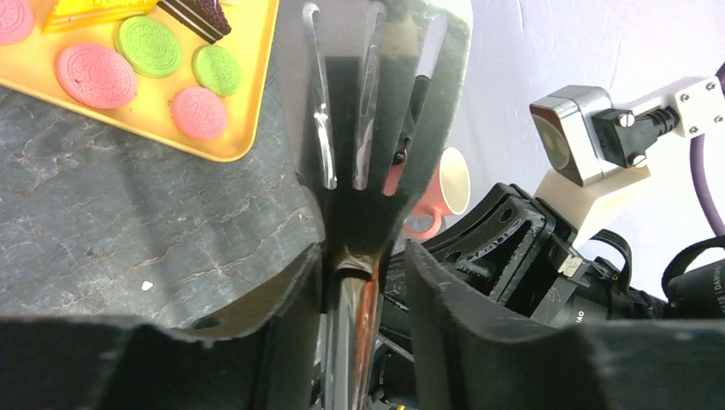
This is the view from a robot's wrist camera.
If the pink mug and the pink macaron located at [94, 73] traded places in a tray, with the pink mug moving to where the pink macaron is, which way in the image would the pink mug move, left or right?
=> left
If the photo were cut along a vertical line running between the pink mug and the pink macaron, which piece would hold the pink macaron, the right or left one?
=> left
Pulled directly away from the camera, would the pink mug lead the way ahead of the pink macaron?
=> yes
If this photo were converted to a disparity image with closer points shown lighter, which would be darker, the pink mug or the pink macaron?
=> the pink mug
